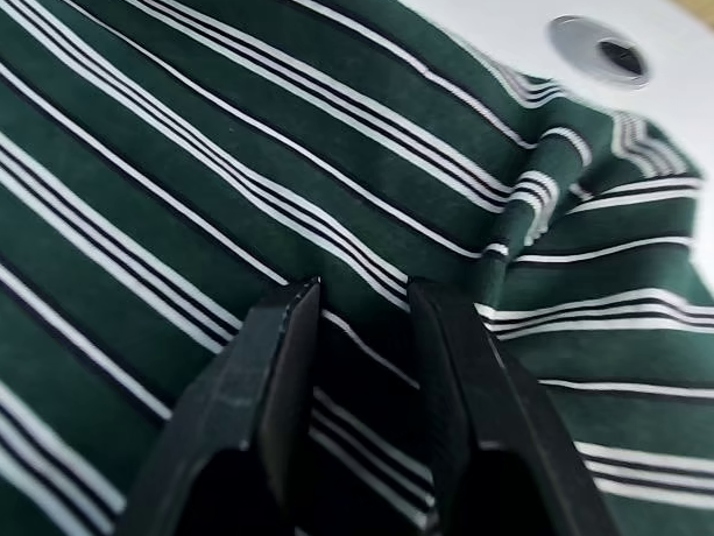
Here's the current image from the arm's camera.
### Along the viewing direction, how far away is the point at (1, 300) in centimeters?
8.2

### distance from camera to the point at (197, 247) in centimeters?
9.8

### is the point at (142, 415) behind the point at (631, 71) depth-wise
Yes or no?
no

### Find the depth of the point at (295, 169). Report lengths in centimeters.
11.1

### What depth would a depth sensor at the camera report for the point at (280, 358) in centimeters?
6.2

